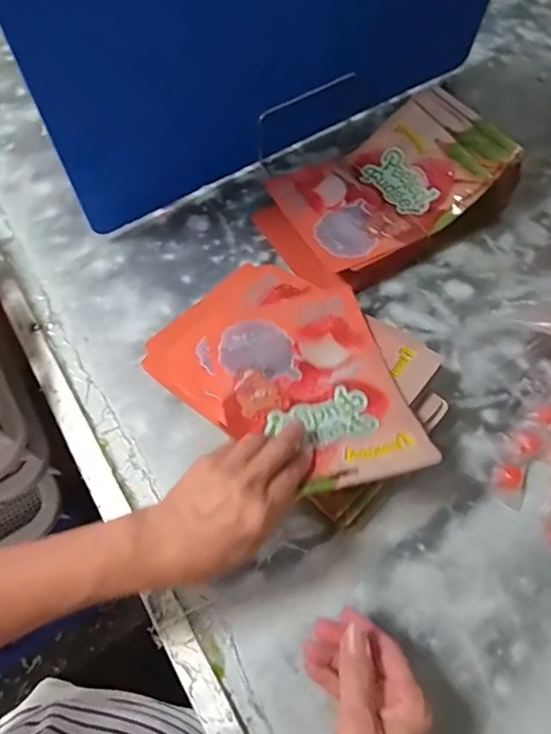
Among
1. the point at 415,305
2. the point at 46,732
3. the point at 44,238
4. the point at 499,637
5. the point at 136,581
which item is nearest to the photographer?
the point at 136,581

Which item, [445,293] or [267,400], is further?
[445,293]

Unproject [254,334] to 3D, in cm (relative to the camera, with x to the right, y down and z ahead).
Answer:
(-2.1, -3.2, 50.0)

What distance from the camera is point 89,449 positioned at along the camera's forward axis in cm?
48.4

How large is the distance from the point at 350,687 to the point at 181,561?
135 millimetres

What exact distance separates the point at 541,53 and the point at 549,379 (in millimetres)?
581

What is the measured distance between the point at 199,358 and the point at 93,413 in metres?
0.119

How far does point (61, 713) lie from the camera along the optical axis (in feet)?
1.279

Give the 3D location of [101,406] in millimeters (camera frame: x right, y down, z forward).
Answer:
(-174, 39, 504)

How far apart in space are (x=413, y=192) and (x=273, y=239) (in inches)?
6.74

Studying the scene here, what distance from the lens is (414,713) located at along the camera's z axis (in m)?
0.317

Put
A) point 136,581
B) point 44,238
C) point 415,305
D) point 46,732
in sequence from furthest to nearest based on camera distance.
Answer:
point 44,238 > point 415,305 > point 46,732 > point 136,581

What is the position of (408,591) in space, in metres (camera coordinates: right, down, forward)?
(0.111, 0.188, 0.422)

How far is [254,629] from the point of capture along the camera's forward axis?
1.348ft

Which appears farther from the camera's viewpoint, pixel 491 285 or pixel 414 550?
pixel 491 285

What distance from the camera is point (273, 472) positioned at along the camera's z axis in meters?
0.366

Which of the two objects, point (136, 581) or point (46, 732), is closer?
point (136, 581)

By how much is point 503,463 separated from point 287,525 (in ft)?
0.675

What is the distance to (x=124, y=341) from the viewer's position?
54.2cm

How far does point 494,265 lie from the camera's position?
58.1 centimetres

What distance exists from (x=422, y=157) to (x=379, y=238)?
124 mm

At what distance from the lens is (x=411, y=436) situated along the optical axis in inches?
16.21

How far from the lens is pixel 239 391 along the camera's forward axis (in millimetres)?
465
